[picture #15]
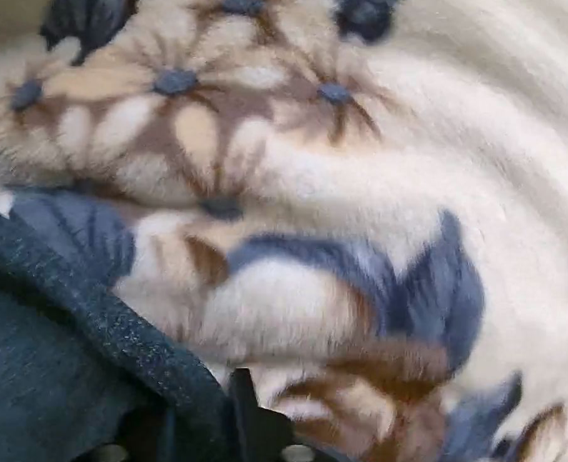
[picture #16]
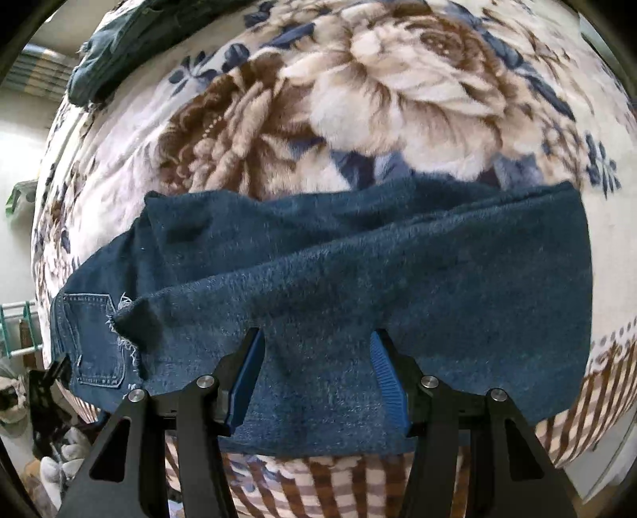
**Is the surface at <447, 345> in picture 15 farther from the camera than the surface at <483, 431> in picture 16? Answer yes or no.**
yes

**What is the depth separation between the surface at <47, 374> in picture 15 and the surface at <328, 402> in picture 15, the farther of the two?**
approximately 2.3 cm

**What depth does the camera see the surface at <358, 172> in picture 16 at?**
approximately 15.9 cm

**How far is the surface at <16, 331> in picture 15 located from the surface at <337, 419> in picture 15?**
approximately 10.5 cm

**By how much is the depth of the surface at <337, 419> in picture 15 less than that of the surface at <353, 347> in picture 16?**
2.4 cm

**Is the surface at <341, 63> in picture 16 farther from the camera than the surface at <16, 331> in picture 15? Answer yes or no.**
yes

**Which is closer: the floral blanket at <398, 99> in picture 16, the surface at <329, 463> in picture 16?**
the floral blanket at <398, 99> in picture 16

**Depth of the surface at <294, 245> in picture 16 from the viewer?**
approximately 15.3 cm

